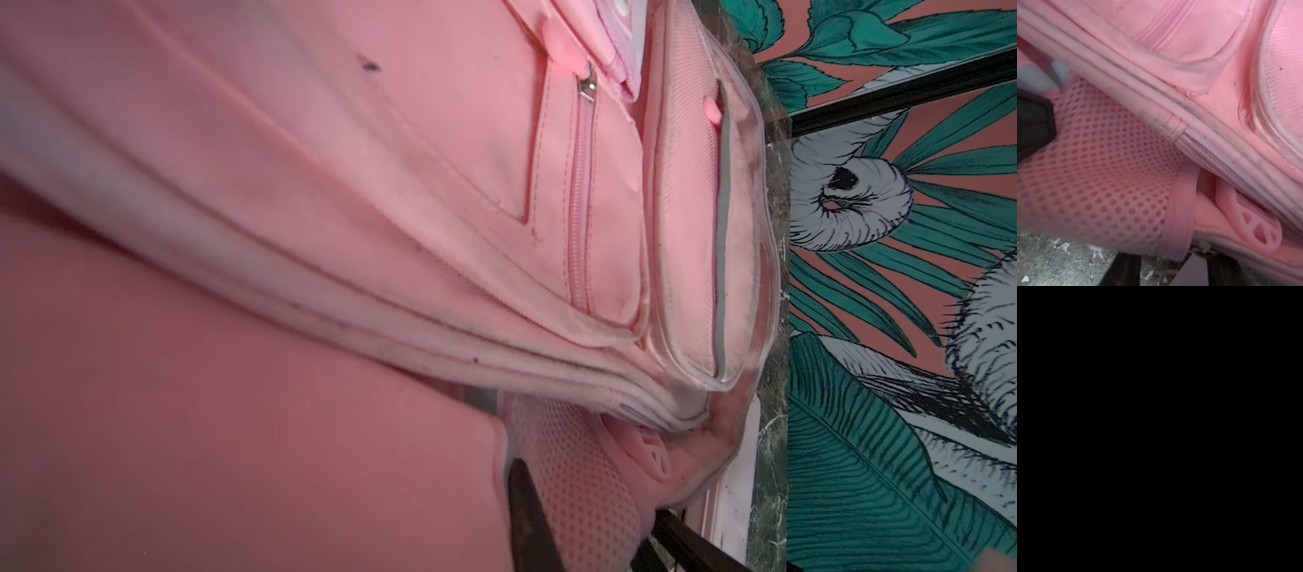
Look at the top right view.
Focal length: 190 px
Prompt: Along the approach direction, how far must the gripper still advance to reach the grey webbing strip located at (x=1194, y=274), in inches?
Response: ~0.9 inches

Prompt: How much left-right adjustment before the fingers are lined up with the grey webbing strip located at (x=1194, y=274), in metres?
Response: Right 0.018 metres

